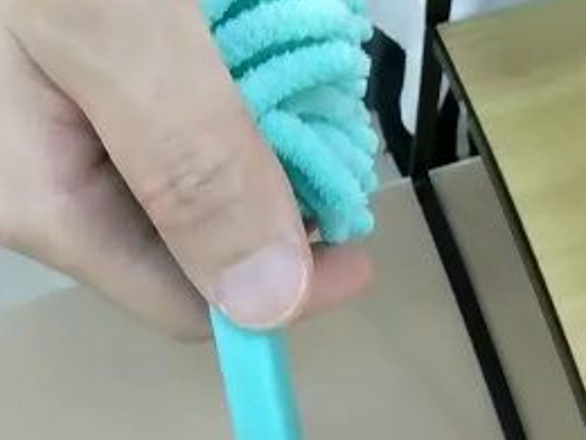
How much farther the surface at (23, 310) is than the surface at (258, 181) from the camera: 35.3 centimeters.
The surface at (86, 201) lies at roughly 12.7 centimeters from the camera.
Seen from the camera, the surface at (524, 208) lies at a depth of 28.7 centimeters.
Of the surface at (314, 154) and the surface at (10, 350), the more remote from the camera is the surface at (10, 350).
The surface at (436, 391) is at a depth of 42.7 centimeters.
The actual distance between the surface at (23, 310) and the surface at (314, 154) is close to 37.5 centimeters.
